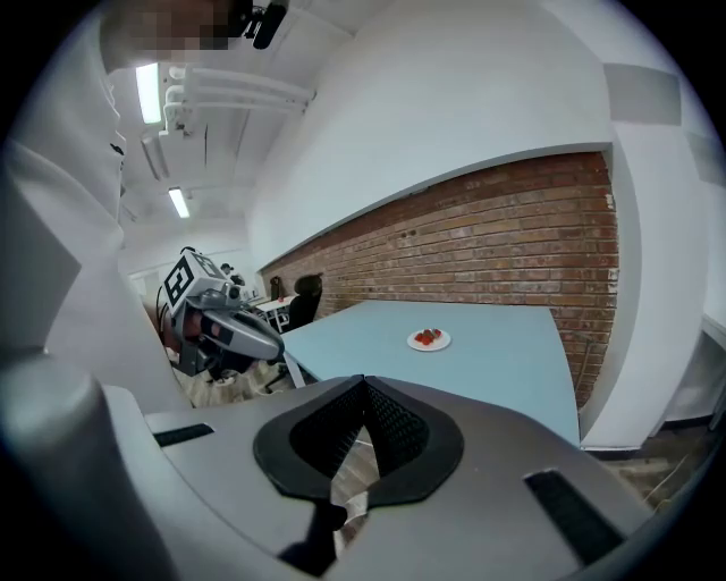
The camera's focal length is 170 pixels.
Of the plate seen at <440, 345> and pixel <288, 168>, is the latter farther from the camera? Yep
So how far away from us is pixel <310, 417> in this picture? Around 6.3 centimetres
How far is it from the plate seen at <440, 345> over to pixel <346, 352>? Around 35.2 centimetres
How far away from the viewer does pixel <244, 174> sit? Around 212.5 centimetres
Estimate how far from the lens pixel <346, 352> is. Around 65.3 centimetres
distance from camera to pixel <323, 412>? Around 7.0 centimetres
